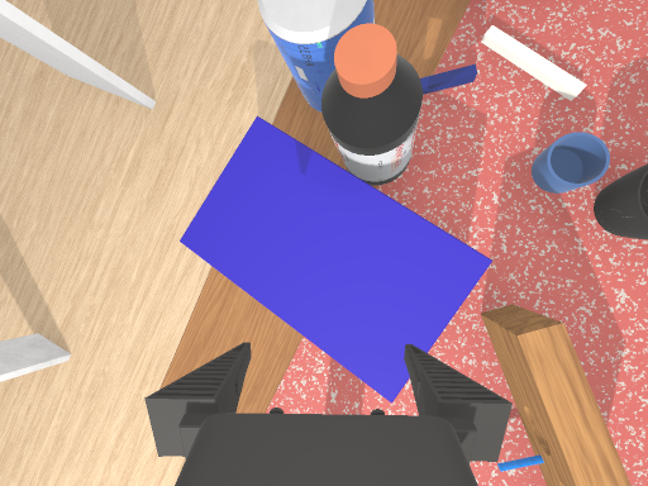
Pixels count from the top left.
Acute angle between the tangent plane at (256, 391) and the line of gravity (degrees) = 90°
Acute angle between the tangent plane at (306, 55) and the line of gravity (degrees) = 0°
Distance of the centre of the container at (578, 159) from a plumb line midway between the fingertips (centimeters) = 20.4 centimetres
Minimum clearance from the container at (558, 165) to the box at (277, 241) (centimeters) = 8.3 centimetres
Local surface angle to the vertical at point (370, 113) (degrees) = 32°
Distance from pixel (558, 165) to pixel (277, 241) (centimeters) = 23.4 centimetres
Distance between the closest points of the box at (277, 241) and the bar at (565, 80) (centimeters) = 15.5 centimetres
